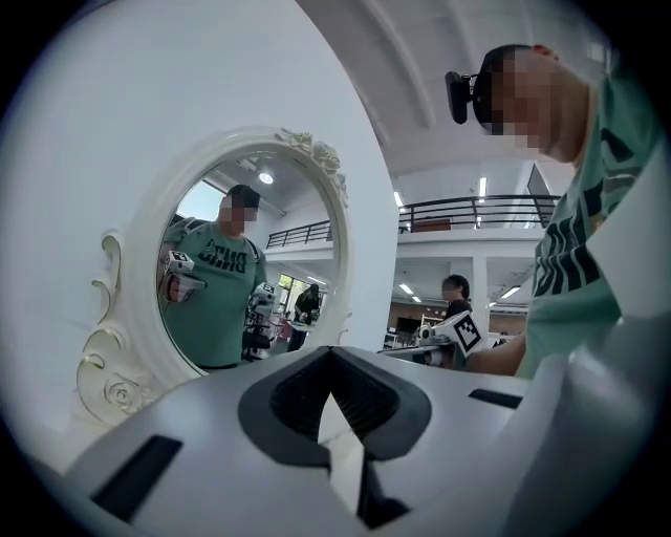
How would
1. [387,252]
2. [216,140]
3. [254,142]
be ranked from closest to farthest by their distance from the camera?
1. [216,140]
2. [254,142]
3. [387,252]

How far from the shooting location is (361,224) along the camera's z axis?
60.0cm

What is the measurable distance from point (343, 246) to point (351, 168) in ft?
1.055

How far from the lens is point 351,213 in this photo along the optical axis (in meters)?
0.536

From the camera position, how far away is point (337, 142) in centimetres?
46.9

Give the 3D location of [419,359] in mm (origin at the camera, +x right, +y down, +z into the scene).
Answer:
(133, 140, 208)

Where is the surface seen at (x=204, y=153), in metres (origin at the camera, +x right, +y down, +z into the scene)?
(-0.209, -0.187, 0.179)

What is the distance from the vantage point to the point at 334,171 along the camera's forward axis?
42.5 cm

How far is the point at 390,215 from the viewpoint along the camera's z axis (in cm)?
101.8

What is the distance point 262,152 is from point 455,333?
1.681ft

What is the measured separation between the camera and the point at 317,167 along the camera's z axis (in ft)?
1.290

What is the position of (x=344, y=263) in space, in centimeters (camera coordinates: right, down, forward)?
(3.4, -1.7, 51.3)

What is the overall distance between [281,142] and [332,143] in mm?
236

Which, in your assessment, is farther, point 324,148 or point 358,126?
point 358,126

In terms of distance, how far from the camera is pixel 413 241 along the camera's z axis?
3140 millimetres

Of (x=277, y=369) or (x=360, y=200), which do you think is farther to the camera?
(x=360, y=200)

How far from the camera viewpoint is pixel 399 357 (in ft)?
0.721

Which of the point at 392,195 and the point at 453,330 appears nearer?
the point at 453,330

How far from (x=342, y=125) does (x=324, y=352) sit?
75.1cm

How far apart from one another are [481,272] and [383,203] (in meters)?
2.541

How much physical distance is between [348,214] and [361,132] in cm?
54.6

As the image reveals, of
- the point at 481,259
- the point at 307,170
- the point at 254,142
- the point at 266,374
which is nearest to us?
the point at 266,374

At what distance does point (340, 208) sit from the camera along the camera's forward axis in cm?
47.8
